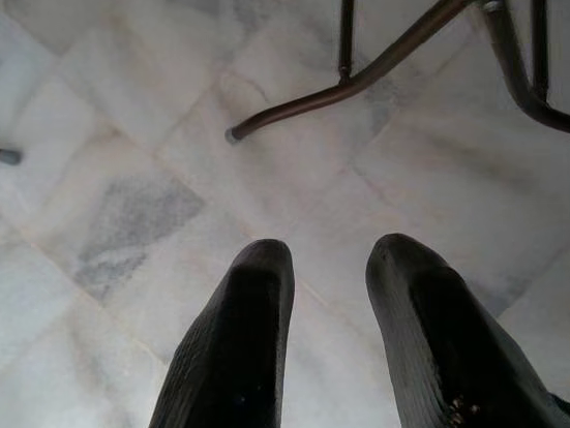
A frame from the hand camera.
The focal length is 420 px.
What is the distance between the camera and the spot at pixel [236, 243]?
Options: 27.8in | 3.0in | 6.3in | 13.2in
27.8in
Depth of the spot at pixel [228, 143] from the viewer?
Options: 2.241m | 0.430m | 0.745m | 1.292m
0.745m
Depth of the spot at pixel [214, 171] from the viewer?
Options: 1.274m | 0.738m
0.738m
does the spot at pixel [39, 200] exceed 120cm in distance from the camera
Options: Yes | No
No
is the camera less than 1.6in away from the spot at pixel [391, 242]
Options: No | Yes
No
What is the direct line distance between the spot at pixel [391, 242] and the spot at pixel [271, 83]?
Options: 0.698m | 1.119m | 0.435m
0.698m
